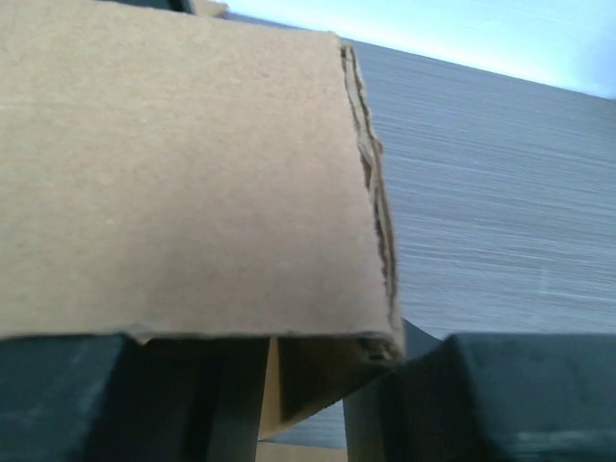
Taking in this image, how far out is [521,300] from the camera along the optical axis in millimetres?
280

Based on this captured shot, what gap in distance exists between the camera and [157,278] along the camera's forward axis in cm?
4.7

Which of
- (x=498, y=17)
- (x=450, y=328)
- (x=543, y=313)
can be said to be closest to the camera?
(x=450, y=328)

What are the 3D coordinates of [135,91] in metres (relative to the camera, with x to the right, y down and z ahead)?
(-0.029, -0.023, 0.062)

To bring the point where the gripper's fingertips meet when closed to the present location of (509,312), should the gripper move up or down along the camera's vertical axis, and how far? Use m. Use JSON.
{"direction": "down", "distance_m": 0.041}

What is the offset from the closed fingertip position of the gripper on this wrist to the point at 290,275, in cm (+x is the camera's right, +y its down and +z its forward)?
(0.0, -1.2, -9.9)

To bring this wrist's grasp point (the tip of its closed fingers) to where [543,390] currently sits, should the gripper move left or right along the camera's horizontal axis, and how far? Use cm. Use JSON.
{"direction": "right", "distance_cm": 2.3}

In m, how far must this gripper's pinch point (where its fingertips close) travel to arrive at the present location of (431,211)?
0.200

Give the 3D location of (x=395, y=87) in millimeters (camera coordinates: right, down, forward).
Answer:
(96, -160, 419)

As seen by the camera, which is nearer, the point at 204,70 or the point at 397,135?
the point at 204,70

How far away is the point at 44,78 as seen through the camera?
0.061 meters

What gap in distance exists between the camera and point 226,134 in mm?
61

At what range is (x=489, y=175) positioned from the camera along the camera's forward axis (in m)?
0.361

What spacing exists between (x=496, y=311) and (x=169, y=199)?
27.4 centimetres

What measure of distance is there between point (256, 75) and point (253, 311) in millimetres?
45

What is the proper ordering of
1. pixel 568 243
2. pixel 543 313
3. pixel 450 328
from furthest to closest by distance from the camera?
pixel 568 243
pixel 543 313
pixel 450 328

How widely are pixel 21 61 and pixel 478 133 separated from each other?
1.361 feet

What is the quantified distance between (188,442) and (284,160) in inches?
1.85

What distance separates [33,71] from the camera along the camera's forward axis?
0.061 m

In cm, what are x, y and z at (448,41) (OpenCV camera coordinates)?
(18.4, -25.1, 49.7)

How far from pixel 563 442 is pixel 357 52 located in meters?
0.477

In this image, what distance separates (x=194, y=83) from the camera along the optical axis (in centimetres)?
6.6

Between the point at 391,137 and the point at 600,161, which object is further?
the point at 600,161

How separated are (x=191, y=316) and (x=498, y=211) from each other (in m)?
0.342

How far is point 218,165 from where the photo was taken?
0.188 ft

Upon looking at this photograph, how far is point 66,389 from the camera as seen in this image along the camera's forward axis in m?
0.031

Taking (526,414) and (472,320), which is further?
(472,320)
